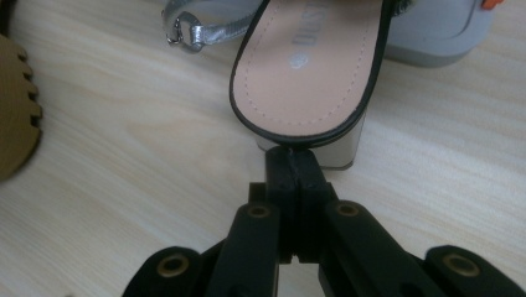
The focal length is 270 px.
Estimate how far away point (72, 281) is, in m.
0.173
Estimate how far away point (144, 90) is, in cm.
18.3
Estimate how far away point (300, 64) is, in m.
0.088
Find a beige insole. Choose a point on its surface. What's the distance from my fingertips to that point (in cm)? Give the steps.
Where the fingertips would meet: at (284, 164), depth ≈ 11.2 cm
Beige insole: at (305, 62), depth ≈ 8.8 cm
Ahead = object depth − fingertip depth = 8.8 − 11.2 = -2.4 cm
Right of the fingertips ≈ 0.5 cm
Down from the fingertips ≈ -3.5 cm
Distance = √(ahead² + right² + down²) = √((-2.4)² + 0.5² + (-3.5)²) = 4.3 cm
